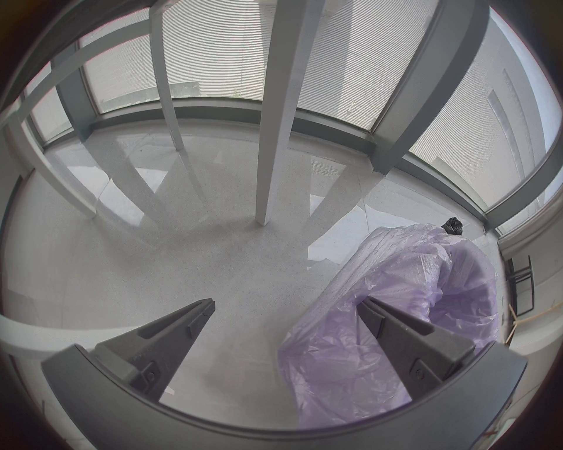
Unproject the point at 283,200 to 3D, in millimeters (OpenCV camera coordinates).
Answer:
(7, -60, 356)

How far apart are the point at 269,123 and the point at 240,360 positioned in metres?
0.346

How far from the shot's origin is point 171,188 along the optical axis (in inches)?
12.60

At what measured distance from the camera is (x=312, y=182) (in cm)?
39.5

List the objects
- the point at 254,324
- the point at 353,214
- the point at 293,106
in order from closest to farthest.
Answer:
the point at 293,106 → the point at 254,324 → the point at 353,214

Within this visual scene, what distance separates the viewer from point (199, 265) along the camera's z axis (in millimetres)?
265

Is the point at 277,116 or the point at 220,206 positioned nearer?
the point at 277,116

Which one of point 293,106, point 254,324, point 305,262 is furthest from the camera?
point 305,262

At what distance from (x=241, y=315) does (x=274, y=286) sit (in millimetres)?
80

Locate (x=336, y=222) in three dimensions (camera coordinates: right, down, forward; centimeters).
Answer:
(13.5, -0.8, 35.6)

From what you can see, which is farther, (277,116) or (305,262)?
(305,262)

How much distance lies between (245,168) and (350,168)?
1.081ft

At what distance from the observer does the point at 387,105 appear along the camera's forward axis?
37.1 centimetres

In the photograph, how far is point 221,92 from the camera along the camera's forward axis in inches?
16.52

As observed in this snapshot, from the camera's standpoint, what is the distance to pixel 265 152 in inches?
6.53

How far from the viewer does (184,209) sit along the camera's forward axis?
0.305 metres

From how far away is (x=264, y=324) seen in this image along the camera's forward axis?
0.789ft

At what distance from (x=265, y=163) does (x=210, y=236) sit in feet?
0.634

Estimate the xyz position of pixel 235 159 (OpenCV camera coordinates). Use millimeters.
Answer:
(-122, -182, 388)

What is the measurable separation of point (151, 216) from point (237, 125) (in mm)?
399

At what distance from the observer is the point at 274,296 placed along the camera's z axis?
26.6cm

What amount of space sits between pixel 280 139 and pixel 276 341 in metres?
0.308

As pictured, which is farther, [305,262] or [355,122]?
[355,122]
